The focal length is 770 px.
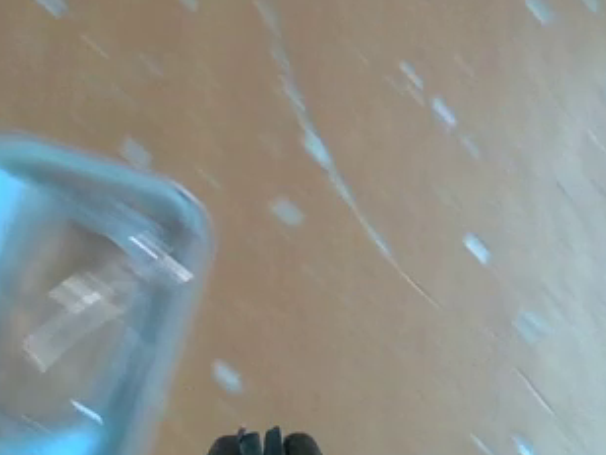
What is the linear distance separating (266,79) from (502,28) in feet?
0.248

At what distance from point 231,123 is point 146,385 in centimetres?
7.7

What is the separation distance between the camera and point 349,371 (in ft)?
0.697

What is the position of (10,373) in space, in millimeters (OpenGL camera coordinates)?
(-78, -39, -201)

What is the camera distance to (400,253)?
22.1 cm

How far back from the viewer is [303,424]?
0.681ft

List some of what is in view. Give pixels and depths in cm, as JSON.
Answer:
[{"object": "glassy-ended case", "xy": [52, 339], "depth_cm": 20.4}]

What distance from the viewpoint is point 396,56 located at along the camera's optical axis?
0.233m

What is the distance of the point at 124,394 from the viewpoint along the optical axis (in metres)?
0.203

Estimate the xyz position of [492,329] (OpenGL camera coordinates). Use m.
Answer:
(0.053, -0.028, -0.220)

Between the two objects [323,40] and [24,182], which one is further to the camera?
[323,40]

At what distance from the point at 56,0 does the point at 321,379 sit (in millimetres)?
135

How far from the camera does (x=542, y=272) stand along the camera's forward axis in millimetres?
225

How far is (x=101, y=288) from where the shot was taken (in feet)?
0.683

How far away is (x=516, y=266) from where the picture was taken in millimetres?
224

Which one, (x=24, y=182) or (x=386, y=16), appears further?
(x=386, y=16)
